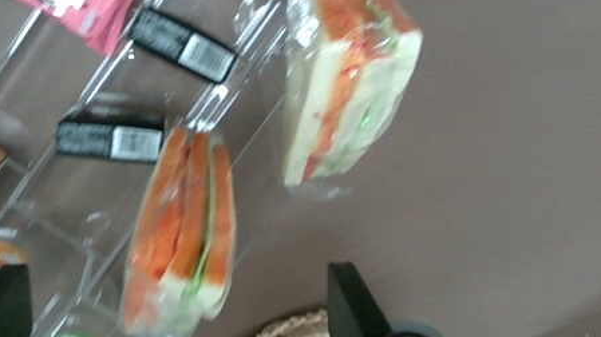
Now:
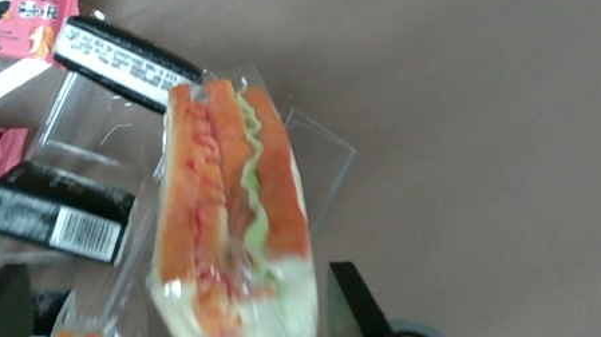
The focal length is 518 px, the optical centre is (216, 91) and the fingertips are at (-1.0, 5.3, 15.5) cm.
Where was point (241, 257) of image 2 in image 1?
[378, 33]
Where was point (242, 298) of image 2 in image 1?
[371, 59]
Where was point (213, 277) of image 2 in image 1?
[359, 42]
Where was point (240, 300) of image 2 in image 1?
[373, 57]
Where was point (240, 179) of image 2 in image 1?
[364, 3]
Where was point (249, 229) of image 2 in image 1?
[380, 21]
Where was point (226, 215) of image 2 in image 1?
[361, 17]
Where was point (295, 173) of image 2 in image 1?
[398, 6]
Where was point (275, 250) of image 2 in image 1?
[398, 29]
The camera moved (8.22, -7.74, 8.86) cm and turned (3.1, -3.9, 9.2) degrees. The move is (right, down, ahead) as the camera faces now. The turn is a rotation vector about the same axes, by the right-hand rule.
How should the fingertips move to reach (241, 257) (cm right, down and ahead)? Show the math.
Same point in image 1: (378, 33)
Lens distortion: small
Corrected for the turn = (378, 33) rotated by (-3.1, 3.9, -9.2) degrees = (407, 32)
Parallax in y = 32 - 257 = -225 px
Pixels from centre = 32 - 91 = -59 px
Depth = (focal length × move down - pixels from centre × move ahead) / parallax = (518 × (-7.74) - (-59) × 8.86) / (-225) = (-4009.32 - (-522.74)) / (-225) = -3486.58 / (-225) = 15.5 cm
Right of the camera = (x - centre x) × depth / focal length = (241 - 216) × 15.5 / 518 = 0.7 cm
Down from the camera = (y - centre y) × depth / focal length = (257 - 91) × 15.5 / 518 = 5.0 cm
Offset = (right, down, depth) - fingertips = (0.7, 5.0, 15.5) - (-1.0, 5.3, 15.5) = (1.7, -0.3, 0.0) cm
If I closed now, would that point be between the fingertips? yes
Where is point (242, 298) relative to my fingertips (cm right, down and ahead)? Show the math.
Same point in image 1: (371, 59)
Lens distortion: small
Corrected for the turn = (371, 59) rotated by (-3.1, 3.9, -9.2) degrees = (405, 59)
Parallax in y = 59 - 298 = -239 px
Pixels from centre = 59 - 91 = -32 px
Depth = (focal length × move down - pixels from centre × move ahead) / parallax = (518 × (-7.74) - (-32) × 8.86) / (-239) = (-4009.32 - (-283.52)) / (-239) = -3725.8 / (-239) = 15.6 cm
Right of the camera = (x - centre x) × depth / focal length = (242 - 216) × 15.6 / 518 = 0.8 cm
Down from the camera = (y - centre y) × depth / focal length = (298 - 91) × 15.6 / 518 = 6.2 cm
Offset = (right, down, depth) - fingertips = (0.8, 6.2, 15.6) - (-1.0, 5.3, 15.5) = (1.8, 0.9, 0.1) cm
If I closed now, would that point be between the fingertips? maybe
